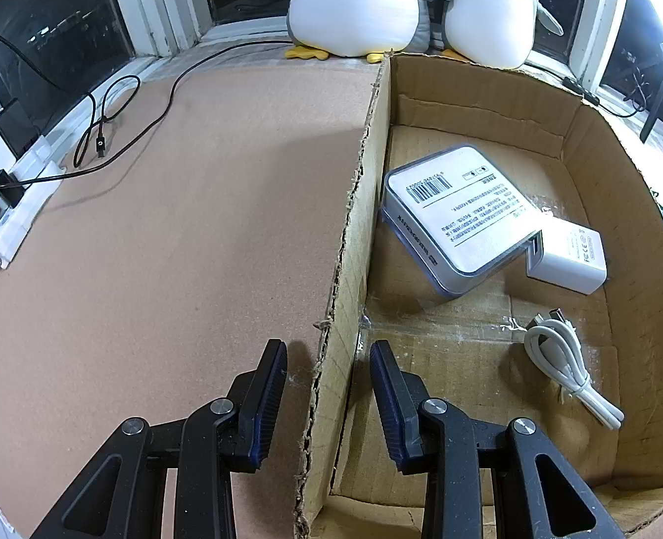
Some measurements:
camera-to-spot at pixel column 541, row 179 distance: 17.7cm
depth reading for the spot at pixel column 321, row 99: 24.6cm
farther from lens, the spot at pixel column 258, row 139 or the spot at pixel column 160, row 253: The spot at pixel column 258, row 139
